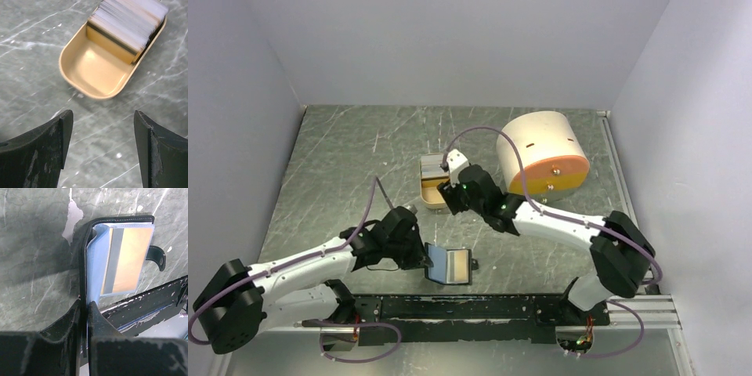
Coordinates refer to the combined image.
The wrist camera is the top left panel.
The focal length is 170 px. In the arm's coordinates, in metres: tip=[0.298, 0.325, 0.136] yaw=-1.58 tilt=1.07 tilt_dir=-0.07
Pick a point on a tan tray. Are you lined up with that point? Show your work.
Tan tray: at (97, 74)
Spot straight below the gripper: (99, 119)
Offset right in the image ≈ -0.004 m
Offset up in the image ≈ 0.073 m
Image right, in the arm's axes = (cos(yaw), sin(yaw)) = (cos(-1.58), sin(-1.58)) = (-0.009, -1.000)
Image up, in the arm's axes = (-sin(yaw), cos(yaw)) = (1.000, -0.009)
Move = offset right · image right + offset up · image up = -0.004 · (-0.009, -1.000) + 0.073 · (1.000, -0.009) = (0.073, 0.003) m
Goal = tip + move = (0.298, 0.325) + (0.073, 0.003) = (0.371, 0.328) m
Distance to move = √(0.073² + 0.003²) = 0.073 m
Lined up (within 0.02 m)? 0.073 ≥ 0.02, so no
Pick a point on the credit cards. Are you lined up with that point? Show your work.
Credit cards: at (128, 21)
Spot straight below the gripper: (99, 119)
Offset right in the image ≈ 0.040 m
Offset up in the image ≈ 0.135 m
Image right, in the arm's axes = (cos(yaw), sin(yaw)) = (cos(-1.58), sin(-1.58)) = (-0.009, -1.000)
Image up, in the arm's axes = (-sin(yaw), cos(yaw)) = (1.000, -0.009)
Move = offset right · image right + offset up · image up = 0.040 · (-0.009, -1.000) + 0.135 · (1.000, -0.009) = (0.135, -0.041) m
Goal = tip + move = (0.298, 0.325) + (0.135, -0.041) = (0.433, 0.284) m
Distance to move = √(0.135² + (-0.041)²) = 0.141 m
Lined up (within 0.02 m)? 0.141 ≥ 0.02, so no
